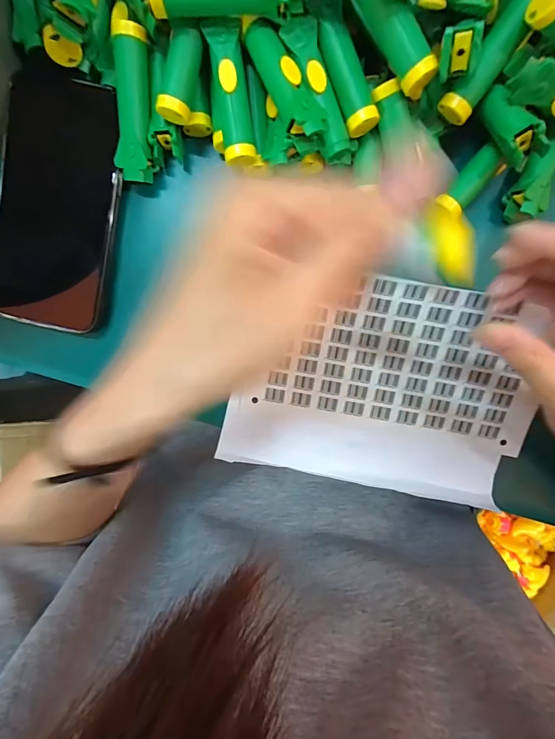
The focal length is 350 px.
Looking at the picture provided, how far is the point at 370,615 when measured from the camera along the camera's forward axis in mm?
215

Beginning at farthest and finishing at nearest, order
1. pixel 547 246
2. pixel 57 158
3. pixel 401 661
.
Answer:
pixel 57 158 → pixel 401 661 → pixel 547 246

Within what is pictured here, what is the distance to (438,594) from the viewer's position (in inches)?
8.66

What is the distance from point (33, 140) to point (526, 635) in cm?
44.7

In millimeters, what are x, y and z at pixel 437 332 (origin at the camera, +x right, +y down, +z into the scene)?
(109, -25, 241)

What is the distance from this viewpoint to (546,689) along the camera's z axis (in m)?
0.165

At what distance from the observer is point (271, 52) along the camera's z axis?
198 mm

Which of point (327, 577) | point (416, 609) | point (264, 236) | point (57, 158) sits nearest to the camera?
point (264, 236)

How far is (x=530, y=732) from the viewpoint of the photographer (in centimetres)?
15.5

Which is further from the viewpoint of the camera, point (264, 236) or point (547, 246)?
point (547, 246)

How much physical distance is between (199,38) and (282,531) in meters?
0.337

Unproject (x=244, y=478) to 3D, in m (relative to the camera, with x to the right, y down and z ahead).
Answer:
(-0.029, 0.096, 0.310)

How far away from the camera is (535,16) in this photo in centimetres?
17.6

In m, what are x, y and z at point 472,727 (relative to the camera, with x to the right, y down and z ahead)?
(0.091, 0.168, 0.166)

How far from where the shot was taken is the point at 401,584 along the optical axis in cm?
22.6

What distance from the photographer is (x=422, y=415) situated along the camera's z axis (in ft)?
0.861

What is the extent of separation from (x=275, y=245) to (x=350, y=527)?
0.252m

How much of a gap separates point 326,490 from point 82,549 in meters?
0.189

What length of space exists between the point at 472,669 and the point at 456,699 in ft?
0.053

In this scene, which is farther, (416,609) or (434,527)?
(434,527)

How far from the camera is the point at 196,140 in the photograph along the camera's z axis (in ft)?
0.800

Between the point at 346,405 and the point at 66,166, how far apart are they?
0.294 m

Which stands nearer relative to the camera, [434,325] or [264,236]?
[264,236]
